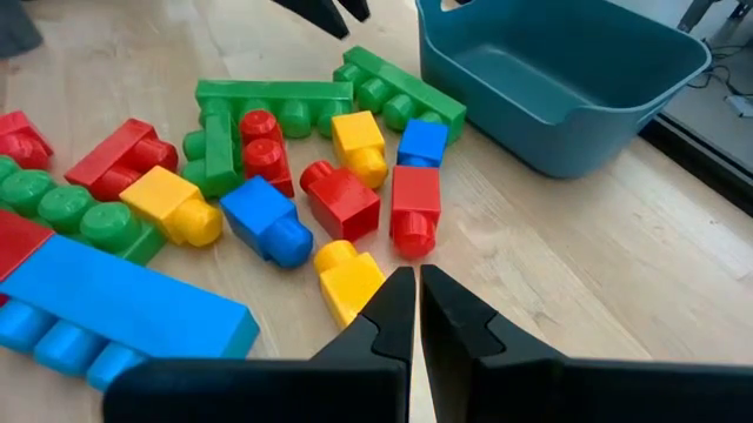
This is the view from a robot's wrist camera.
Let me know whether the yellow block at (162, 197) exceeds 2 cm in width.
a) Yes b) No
a)
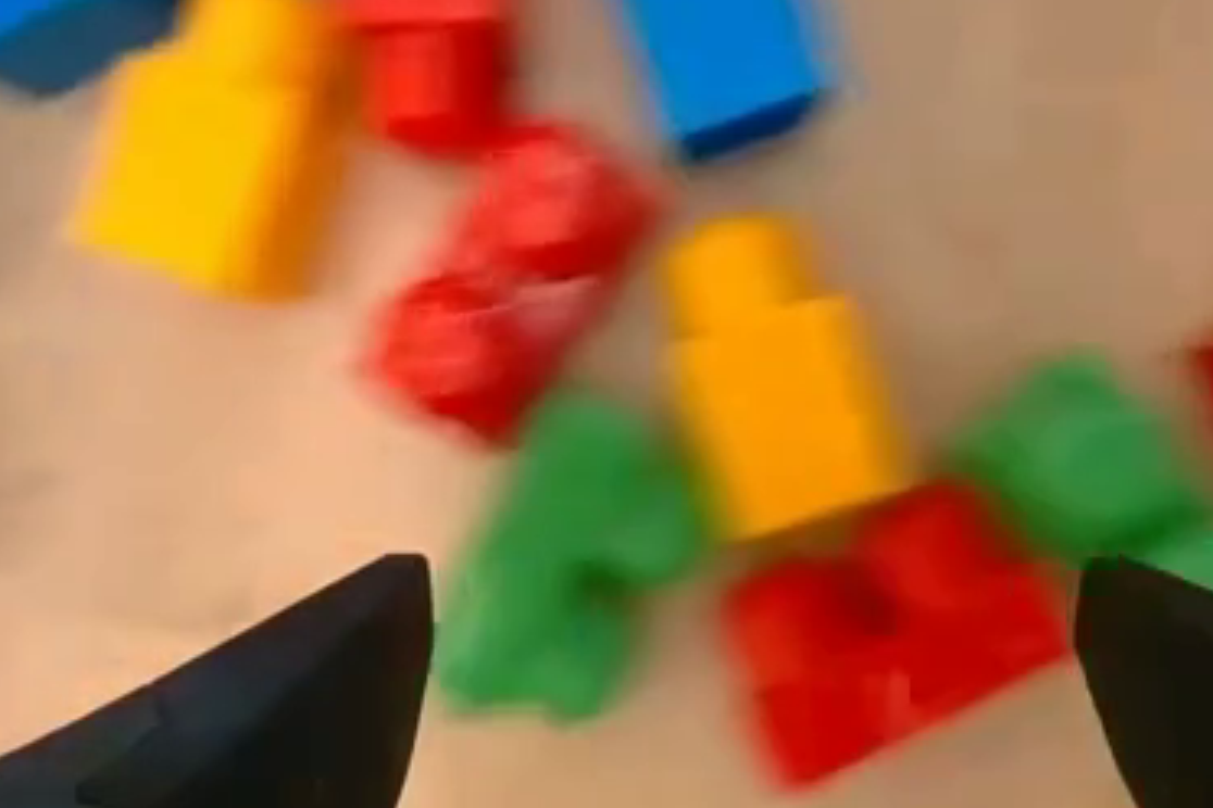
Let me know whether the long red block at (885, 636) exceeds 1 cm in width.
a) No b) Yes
b)
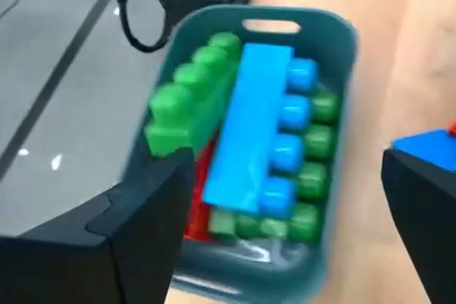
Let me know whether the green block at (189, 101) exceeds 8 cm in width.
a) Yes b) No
b)
